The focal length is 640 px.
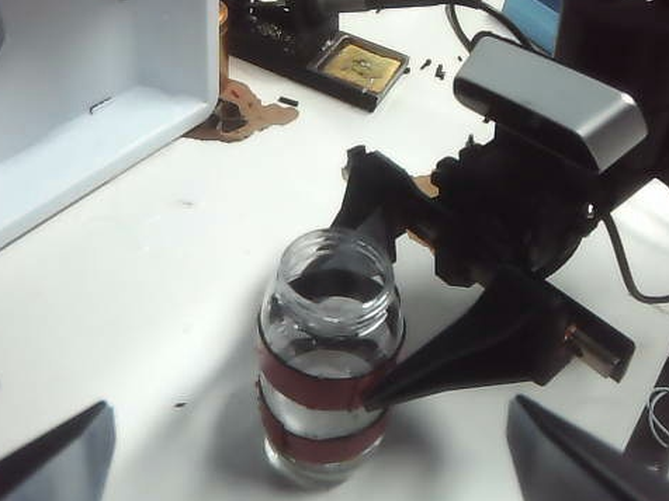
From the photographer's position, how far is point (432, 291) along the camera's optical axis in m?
0.405

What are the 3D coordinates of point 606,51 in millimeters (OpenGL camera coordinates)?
(103, 76, -250)

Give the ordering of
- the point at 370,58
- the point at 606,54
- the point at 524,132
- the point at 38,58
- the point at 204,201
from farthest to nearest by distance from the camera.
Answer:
the point at 370,58, the point at 204,201, the point at 38,58, the point at 606,54, the point at 524,132

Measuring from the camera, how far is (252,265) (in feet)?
1.310

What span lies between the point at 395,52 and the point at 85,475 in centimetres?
50.3

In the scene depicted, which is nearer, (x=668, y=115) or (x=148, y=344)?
(x=668, y=115)

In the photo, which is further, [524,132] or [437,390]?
[437,390]

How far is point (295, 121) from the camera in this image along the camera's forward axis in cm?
49.7

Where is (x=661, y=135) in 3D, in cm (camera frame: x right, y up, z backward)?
(13.4, 4.7, -27.1)

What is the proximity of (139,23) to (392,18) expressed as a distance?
264 millimetres

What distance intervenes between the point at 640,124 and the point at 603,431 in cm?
20.8

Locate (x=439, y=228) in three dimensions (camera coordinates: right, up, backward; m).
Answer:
(0.048, 0.010, -0.296)

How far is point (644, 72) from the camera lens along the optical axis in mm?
249

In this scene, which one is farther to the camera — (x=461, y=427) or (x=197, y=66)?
(x=197, y=66)

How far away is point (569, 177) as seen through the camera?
273 millimetres

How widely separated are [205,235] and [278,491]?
0.172 metres

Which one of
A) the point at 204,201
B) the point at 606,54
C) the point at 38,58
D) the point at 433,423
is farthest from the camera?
the point at 204,201

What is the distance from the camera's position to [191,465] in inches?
12.38

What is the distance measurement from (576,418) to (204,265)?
0.234 meters

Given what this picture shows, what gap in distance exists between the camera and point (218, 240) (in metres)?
0.409

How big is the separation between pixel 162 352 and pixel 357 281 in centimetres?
15.9

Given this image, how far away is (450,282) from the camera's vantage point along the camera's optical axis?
0.300 metres

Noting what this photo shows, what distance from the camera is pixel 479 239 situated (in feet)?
0.915
